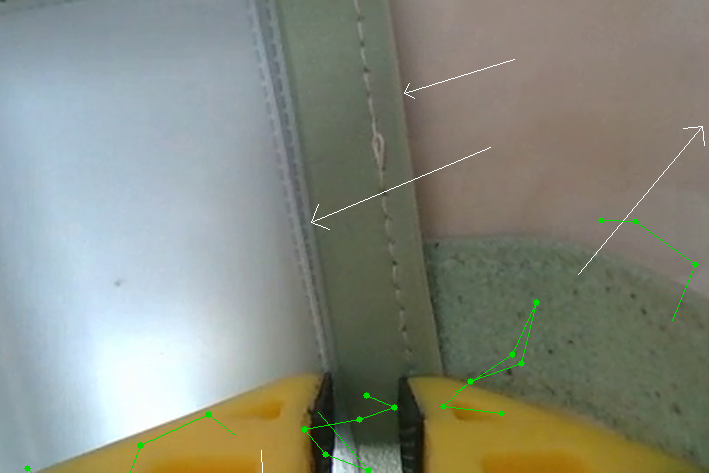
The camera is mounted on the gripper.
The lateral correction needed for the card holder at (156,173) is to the left.
